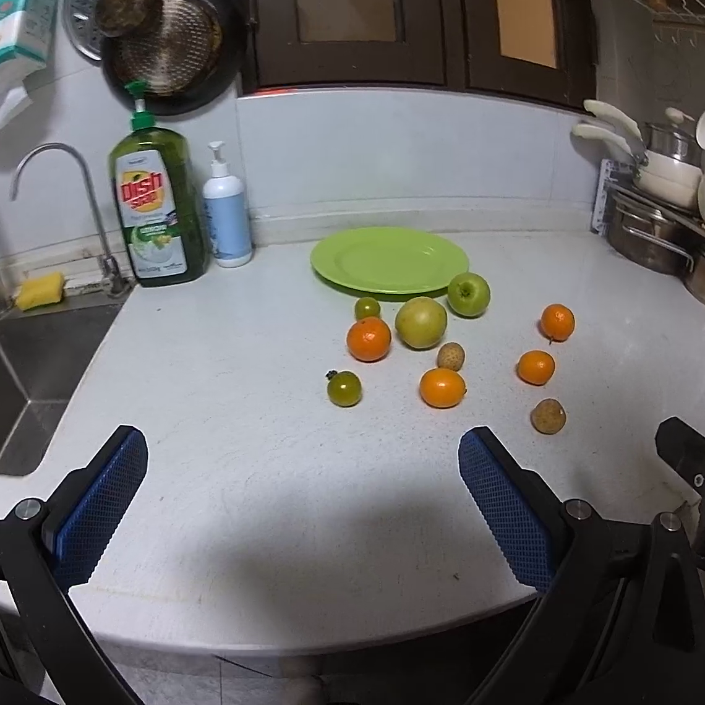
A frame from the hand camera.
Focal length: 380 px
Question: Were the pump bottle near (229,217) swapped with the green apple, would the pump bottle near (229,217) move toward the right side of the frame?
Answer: Yes

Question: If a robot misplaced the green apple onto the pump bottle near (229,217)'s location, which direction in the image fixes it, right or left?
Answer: Right

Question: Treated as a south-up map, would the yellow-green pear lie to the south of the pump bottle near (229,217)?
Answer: No

